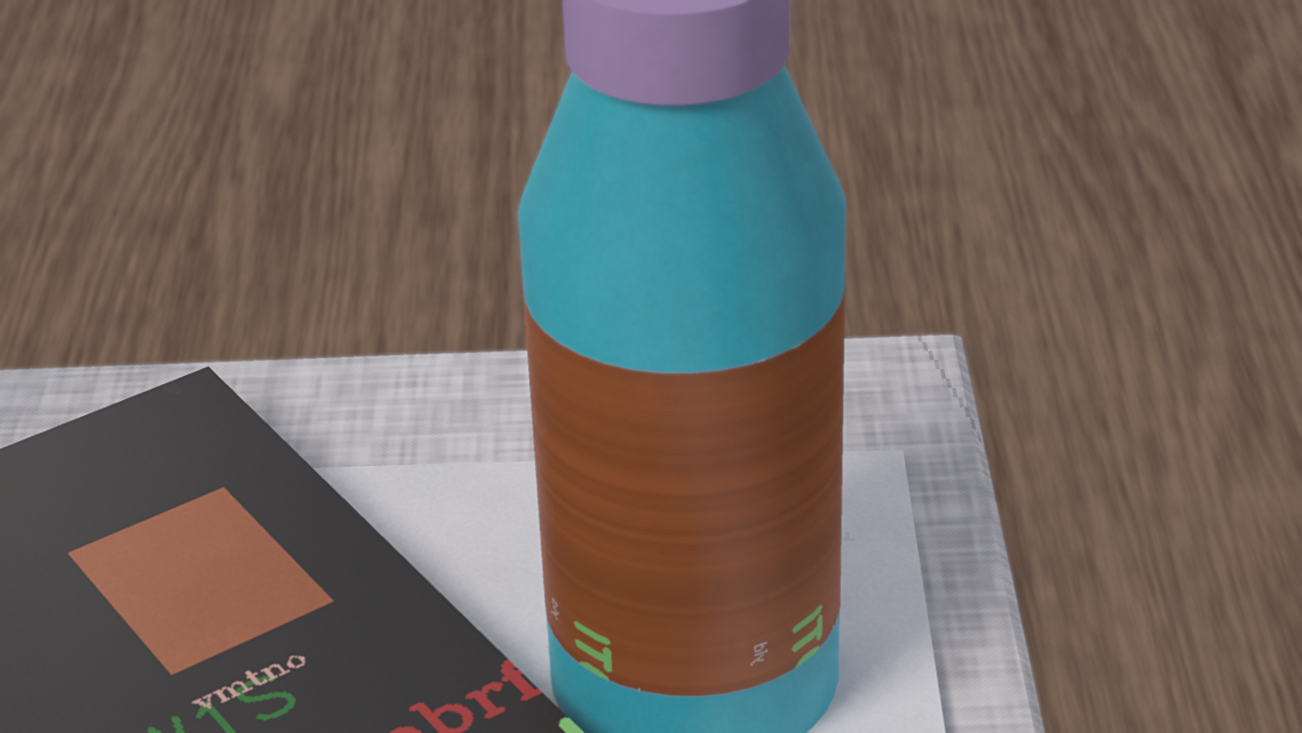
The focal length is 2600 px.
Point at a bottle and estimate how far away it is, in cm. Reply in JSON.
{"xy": [686, 374], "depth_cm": 35.0}
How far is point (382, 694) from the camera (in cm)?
39.0
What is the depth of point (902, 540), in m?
0.44
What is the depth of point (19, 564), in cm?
41.8
